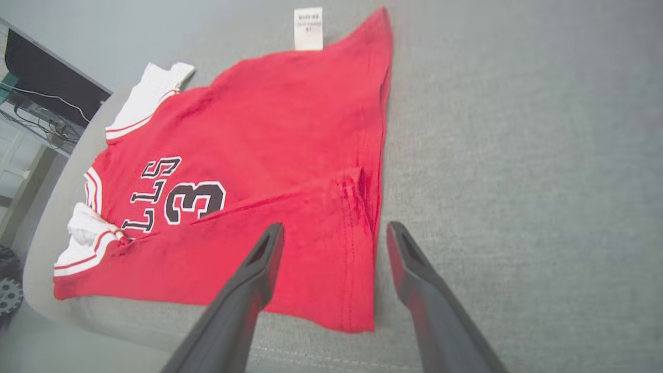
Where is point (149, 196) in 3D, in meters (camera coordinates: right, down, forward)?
(-0.190, -0.010, 0.265)

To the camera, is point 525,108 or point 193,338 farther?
point 525,108

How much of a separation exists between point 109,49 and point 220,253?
3.208 ft

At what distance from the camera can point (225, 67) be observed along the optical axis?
0.976ft

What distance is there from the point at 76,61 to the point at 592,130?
4.151 feet

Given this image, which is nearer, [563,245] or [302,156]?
[563,245]

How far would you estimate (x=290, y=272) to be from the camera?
169 mm

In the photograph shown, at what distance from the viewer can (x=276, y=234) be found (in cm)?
9.5

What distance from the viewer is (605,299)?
0.10 m

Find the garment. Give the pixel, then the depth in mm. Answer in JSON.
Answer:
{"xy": [269, 130], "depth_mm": 218}

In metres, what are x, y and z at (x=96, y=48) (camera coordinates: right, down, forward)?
(-0.735, -0.493, 0.758)

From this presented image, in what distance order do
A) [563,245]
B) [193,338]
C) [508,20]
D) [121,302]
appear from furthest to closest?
1. [121,302]
2. [508,20]
3. [563,245]
4. [193,338]

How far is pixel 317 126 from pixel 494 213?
13.5 cm

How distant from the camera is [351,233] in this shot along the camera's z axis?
0.516ft

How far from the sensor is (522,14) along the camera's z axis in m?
0.15

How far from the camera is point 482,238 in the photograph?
12.5 centimetres

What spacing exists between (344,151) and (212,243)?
12.9 cm

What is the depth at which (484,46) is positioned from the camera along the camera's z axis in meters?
0.16
